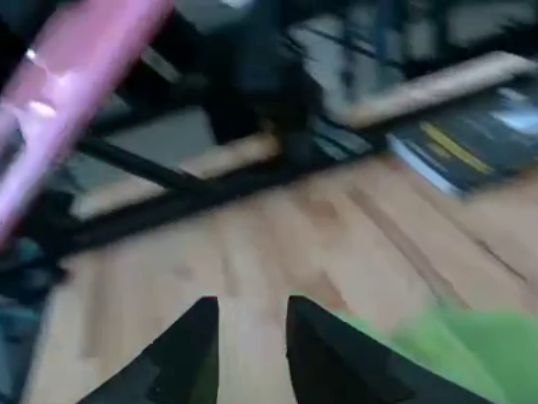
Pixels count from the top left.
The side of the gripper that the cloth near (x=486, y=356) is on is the right.
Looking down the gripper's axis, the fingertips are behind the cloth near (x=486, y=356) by 15.9 cm.
